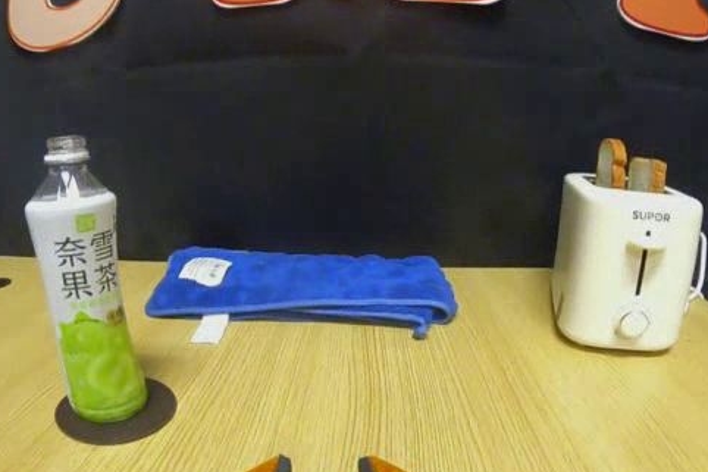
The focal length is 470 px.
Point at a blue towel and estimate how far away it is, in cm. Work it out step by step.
Pixel: (278, 285)
Endpoints: (158, 284), (455, 299)
Apparent size = sqrt((455 - 158)^2 + (299 - 284)^2) = 297 px
True size ≈ 34.8 cm
Depth = focal length * true size / apparent size = 470 * 34.8 / 297 = 55.1 cm
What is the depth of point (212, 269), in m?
0.580
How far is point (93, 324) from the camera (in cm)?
26.6
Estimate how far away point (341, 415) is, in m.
0.321
